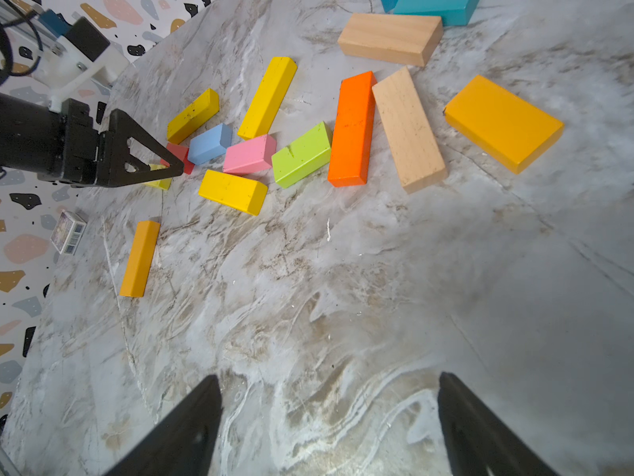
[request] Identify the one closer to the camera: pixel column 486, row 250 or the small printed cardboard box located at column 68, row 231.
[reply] pixel column 486, row 250
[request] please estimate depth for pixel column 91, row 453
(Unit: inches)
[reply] 12.7 in
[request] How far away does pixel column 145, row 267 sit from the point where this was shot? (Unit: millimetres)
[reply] 348 mm
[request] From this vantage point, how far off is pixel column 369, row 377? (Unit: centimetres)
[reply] 17.2 cm
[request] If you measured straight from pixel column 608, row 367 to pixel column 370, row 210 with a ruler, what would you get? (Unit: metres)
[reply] 0.147 m
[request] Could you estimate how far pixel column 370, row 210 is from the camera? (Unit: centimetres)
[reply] 20.1 cm
